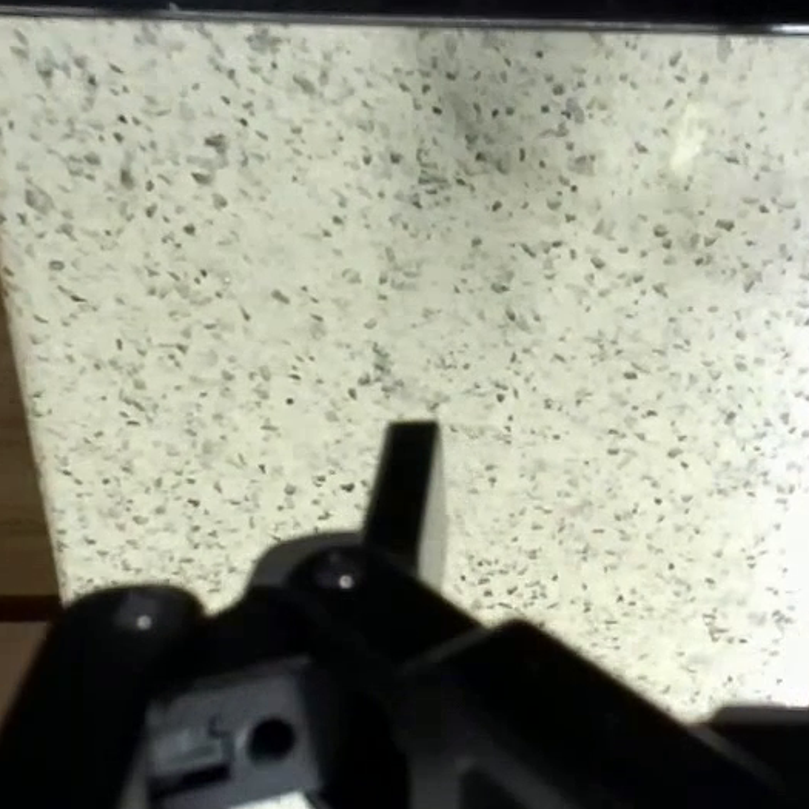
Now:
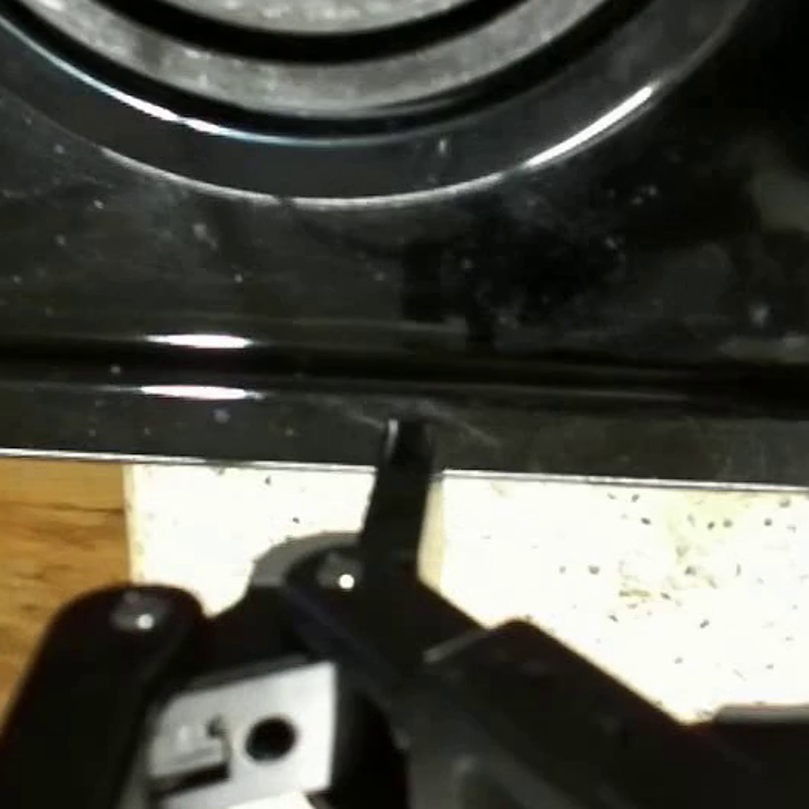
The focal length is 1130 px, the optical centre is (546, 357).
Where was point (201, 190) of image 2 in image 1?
out of view
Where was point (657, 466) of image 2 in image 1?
[416, 6]
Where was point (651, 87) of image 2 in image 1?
out of view
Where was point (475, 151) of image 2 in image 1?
out of view
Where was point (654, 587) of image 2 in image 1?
[457, 175]
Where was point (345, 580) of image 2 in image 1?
on the gripper
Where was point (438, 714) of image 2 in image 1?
on the gripper
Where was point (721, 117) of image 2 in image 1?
out of view
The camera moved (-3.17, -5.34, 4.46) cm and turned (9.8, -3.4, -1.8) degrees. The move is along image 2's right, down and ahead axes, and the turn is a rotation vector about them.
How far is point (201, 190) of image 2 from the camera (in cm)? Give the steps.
In image 1: out of view, so can't triangulate
Depth by eye ≈ 20.4 cm
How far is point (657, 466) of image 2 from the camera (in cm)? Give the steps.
In image 1: (416, 6)
Lens distortion: small
Corrected for the turn = (416, 6) rotated by (-9.8, 3.4, 1.8) degrees = (495, 208)
Disparity in y = 208 - 466 = -258 px
Pixels from centre = 208 - 357 = -149 px
Depth = (focal length · move down - pixels from centre · move ahead) / disparity = (1130 · (-5.34) - (-149) · 4.46) / (-258) = (-6034.2 - (-664.54)) / (-258) = -5369.66 / (-258) = 20.8 cm
